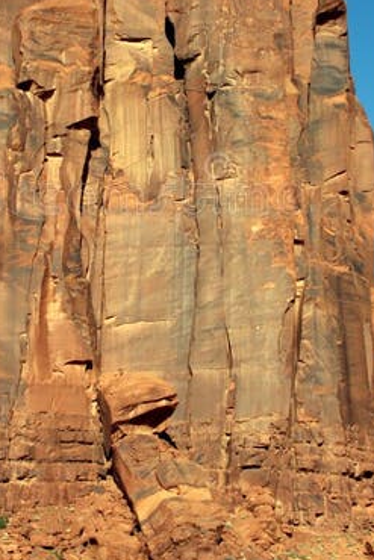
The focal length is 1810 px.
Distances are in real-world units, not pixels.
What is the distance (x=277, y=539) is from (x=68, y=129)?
17.1 metres

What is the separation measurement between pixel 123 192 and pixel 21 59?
6327 millimetres

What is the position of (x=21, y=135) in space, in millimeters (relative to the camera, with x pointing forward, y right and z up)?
(67065, -6132, 5368)

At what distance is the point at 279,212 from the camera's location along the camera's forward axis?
66.7m

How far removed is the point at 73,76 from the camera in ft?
222

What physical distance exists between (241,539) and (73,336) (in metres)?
10.4

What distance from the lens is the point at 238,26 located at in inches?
2683

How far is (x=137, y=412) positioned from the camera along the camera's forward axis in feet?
212

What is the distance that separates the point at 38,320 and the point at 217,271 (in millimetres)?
6756

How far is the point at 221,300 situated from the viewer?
66.2 meters

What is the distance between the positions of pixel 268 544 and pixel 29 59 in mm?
20206

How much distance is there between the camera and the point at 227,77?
222ft

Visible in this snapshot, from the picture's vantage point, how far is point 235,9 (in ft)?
224

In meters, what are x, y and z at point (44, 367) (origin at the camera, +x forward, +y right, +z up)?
(65.66, -5.15, -3.14)

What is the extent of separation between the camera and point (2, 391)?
65.1m

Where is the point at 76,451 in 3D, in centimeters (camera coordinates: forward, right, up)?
(6541, -397, -616)

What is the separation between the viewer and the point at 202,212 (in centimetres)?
6743

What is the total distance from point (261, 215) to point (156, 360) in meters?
6.56
